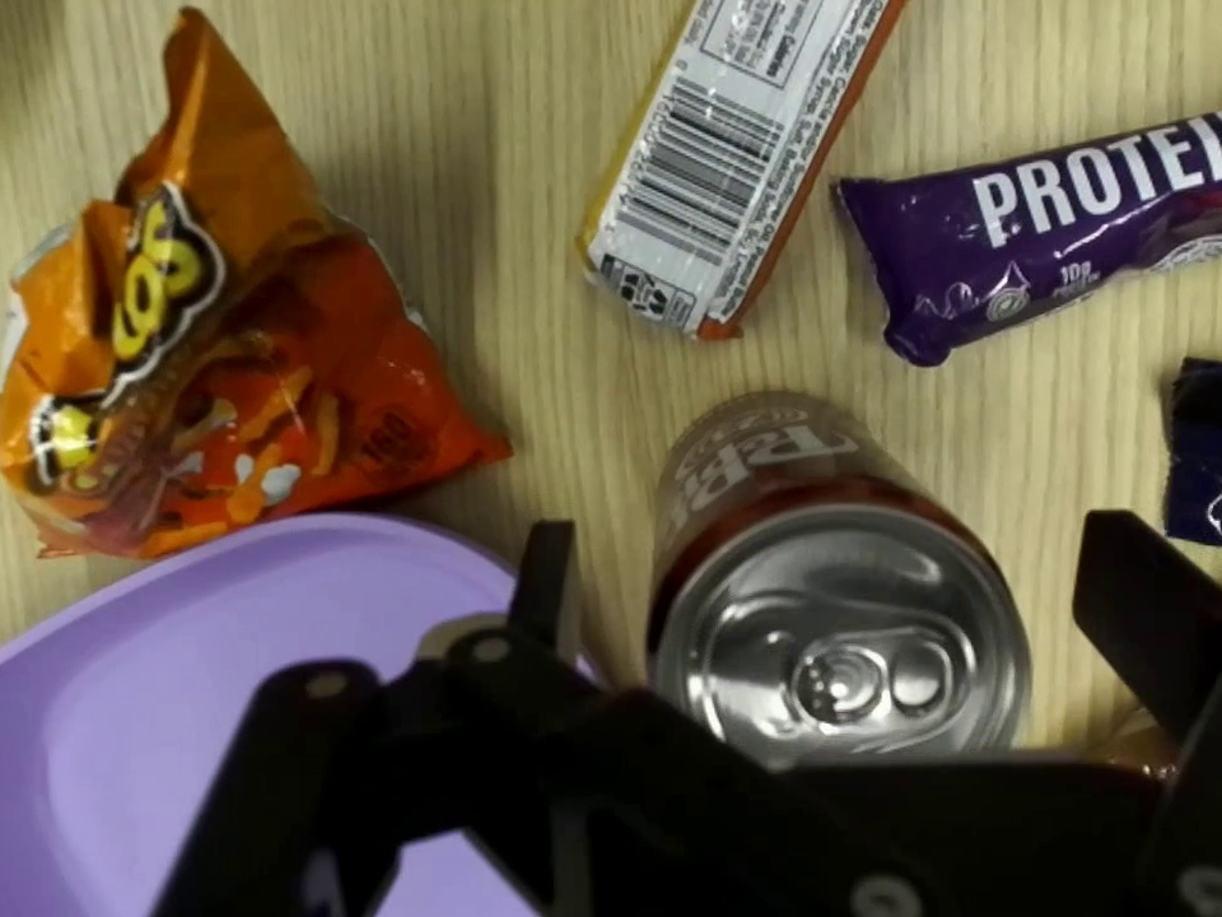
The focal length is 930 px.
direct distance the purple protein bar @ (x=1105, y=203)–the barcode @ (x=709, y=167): 8.3 cm
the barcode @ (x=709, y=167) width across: 2.5 cm
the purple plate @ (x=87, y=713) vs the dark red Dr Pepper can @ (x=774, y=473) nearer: the dark red Dr Pepper can
